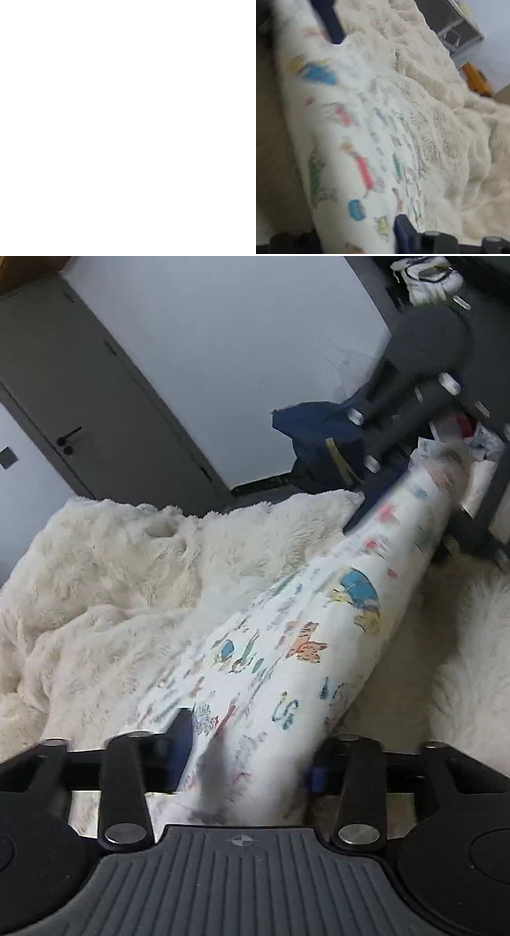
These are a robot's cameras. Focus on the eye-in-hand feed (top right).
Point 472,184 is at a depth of 496 millimeters.
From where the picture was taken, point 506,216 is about 492 millimeters away.
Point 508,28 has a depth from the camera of 1846 millimeters.
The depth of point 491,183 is 543 millimeters.
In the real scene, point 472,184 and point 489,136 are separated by 158 millimeters, point to point.
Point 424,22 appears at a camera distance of 1255 millimeters.
